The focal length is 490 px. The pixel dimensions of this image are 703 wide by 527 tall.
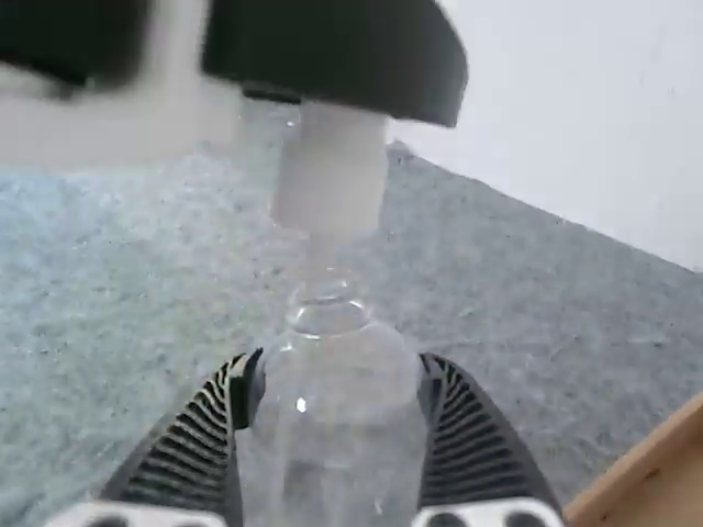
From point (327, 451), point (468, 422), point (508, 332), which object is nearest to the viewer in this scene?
point (468, 422)

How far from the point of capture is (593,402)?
32.1cm

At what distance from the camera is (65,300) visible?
36.5 centimetres

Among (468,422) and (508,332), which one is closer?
(468,422)

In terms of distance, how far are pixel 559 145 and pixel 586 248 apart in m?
0.107

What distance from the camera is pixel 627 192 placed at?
462mm

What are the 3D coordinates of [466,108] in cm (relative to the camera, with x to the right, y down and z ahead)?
(11.5, -17.2, 54.6)

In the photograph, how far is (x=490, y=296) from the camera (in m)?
0.400

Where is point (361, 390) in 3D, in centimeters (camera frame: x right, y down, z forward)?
(0.0, 3.1, 11.9)

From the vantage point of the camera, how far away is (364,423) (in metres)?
0.119

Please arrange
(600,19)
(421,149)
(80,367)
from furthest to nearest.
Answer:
(421,149)
(600,19)
(80,367)

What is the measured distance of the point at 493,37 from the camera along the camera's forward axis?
497 millimetres

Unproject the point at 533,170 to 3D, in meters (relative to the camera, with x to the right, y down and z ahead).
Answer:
(0.179, -0.097, 0.518)

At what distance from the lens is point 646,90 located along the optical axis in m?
0.421

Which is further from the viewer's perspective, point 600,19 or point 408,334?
point 600,19

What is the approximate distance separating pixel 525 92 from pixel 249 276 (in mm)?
326

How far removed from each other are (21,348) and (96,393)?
71mm

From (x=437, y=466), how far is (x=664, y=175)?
0.444 m

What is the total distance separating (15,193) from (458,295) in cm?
43.7

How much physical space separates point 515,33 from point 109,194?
16.84 inches

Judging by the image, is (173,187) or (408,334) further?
(173,187)

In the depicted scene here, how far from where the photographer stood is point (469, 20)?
50.6cm

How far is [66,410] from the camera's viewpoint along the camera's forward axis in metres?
0.289
